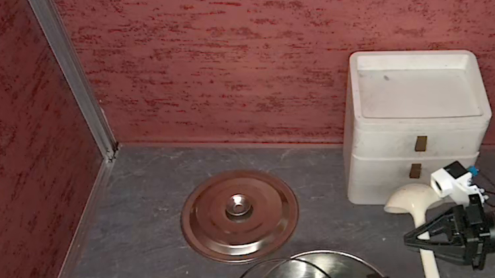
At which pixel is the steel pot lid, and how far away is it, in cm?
(233, 216), 108.0 cm
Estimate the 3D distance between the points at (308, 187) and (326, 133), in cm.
17.5
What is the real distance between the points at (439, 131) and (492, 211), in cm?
35.7
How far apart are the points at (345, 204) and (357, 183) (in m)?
0.08
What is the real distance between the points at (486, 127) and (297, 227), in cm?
45.0
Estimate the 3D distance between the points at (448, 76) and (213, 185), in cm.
59.2
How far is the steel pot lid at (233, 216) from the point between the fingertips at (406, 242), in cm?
53.1
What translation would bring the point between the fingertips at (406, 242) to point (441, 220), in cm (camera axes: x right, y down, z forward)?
4.5, -3.0, -1.1
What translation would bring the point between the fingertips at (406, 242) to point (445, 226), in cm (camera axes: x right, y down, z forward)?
5.5, -2.2, 0.9
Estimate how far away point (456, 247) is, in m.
0.61
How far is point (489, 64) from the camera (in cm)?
107.9
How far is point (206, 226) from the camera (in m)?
1.06
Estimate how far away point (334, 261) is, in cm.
69.7
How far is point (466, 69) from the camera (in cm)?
104.3
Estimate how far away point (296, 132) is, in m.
1.24
